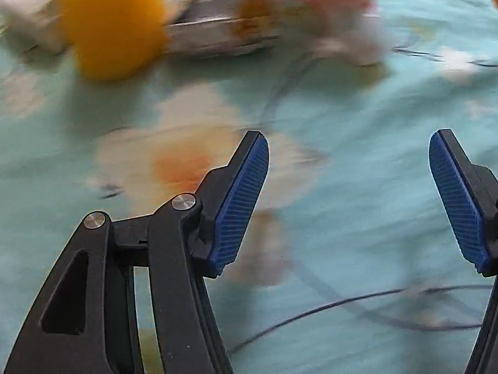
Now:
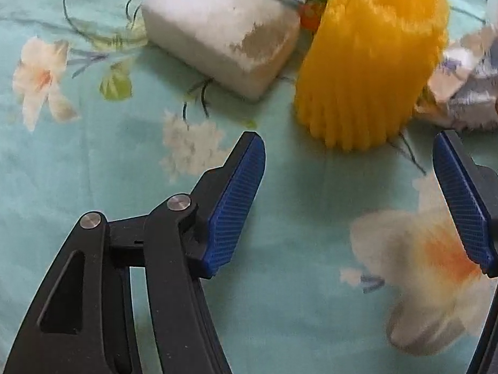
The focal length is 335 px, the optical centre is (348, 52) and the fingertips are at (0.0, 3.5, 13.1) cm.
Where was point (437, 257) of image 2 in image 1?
[168, 172]
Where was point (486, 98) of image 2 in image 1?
[210, 19]
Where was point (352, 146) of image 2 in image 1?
[97, 75]
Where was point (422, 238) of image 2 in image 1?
[154, 152]
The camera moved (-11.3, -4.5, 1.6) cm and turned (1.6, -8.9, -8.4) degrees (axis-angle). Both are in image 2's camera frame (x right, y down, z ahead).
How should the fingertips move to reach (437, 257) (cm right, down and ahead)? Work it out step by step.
Same point in image 1: (168, 172)
Lens distortion: too large to triangulate
Depth by eye ≈ 13.0 cm
Right of the camera ≈ 4.1 cm
Down from the camera ≈ 9.5 cm
Offset = (right, down, depth) − fingertips = (4.1, 9.5, 13.0) − (0.0, 3.5, 13.1) = (4.1, 6.0, -0.1) cm
Between the fingers? no
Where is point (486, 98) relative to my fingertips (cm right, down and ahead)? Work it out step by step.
Same point in image 1: (210, 19)
Lens distortion: too large to triangulate
Depth by eye ≈ 16.2 cm
Right of the camera ≈ 7.2 cm
Down from the camera ≈ 2.4 cm
Offset = (right, down, depth) − fingertips = (7.2, 2.4, 16.2) − (0.0, 3.5, 13.1) = (7.2, -1.1, 3.1) cm
Between the fingers? no
